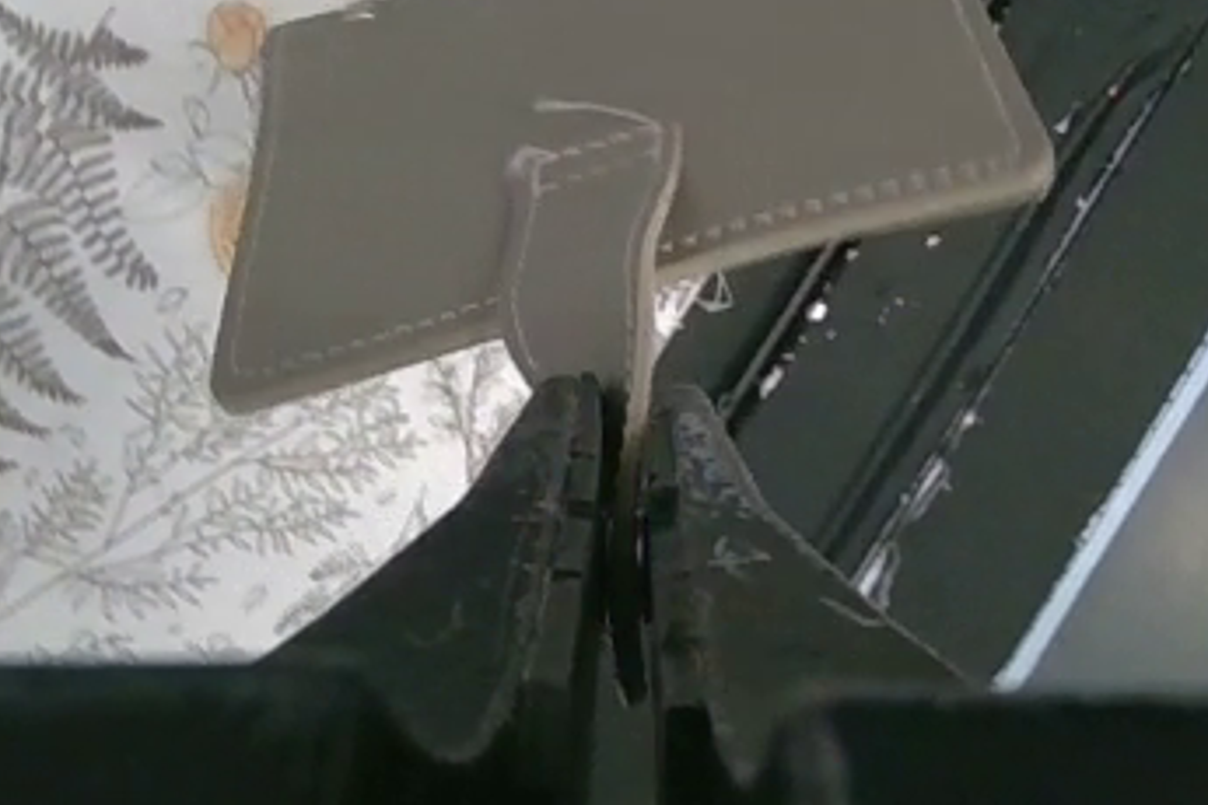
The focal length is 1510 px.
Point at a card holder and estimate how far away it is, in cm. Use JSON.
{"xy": [786, 36], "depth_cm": 19.5}
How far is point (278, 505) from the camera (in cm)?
43.7
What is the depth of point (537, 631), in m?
0.08
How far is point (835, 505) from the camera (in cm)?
47.3
